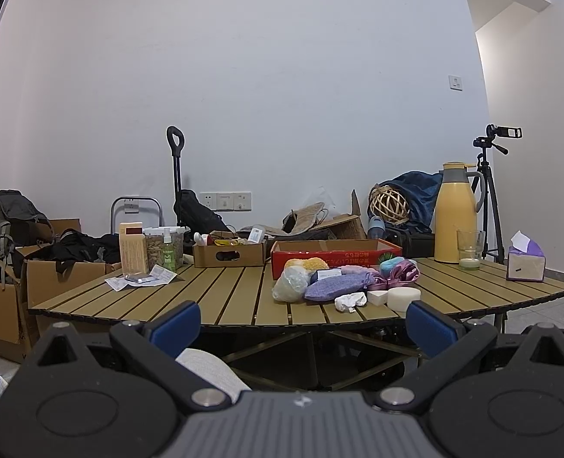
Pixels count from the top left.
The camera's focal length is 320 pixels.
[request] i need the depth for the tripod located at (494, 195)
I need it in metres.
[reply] Seen from the camera, the tripod located at (494, 195) lies at a depth of 1.278 meters.
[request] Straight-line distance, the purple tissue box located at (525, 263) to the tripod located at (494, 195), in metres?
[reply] Measured in 3D, the distance from the purple tissue box located at (525, 263) to the tripod located at (494, 195) is 0.842 meters.
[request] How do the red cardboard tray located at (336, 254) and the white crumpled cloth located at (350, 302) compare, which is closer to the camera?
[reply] Depth-wise, of the red cardboard tray located at (336, 254) and the white crumpled cloth located at (350, 302), the nearer is the white crumpled cloth.
